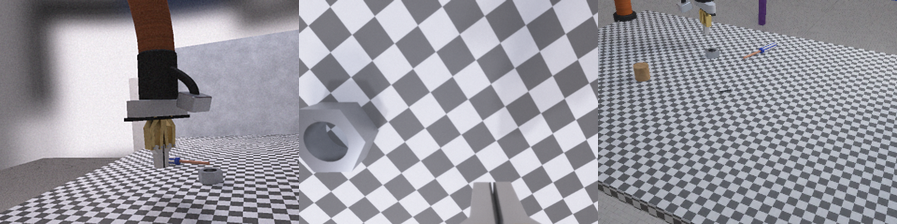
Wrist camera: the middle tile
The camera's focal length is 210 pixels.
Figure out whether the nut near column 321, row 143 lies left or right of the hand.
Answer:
left
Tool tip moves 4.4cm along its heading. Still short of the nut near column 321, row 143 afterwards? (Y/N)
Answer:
N
